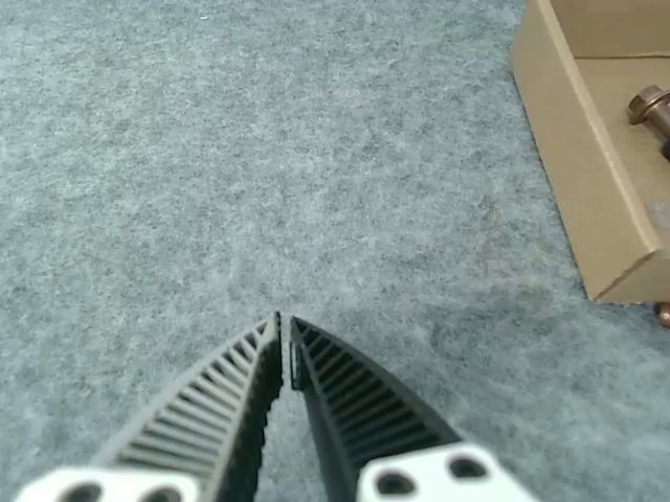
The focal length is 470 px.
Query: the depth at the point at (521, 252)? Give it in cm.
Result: 20.4 cm
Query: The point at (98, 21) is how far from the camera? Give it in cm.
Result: 29.0 cm
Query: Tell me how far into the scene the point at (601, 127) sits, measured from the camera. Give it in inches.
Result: 7.1 in
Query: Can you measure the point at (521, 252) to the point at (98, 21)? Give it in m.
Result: 0.280 m
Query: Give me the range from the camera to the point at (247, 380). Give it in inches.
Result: 4.0 in
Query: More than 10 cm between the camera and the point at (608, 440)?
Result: yes
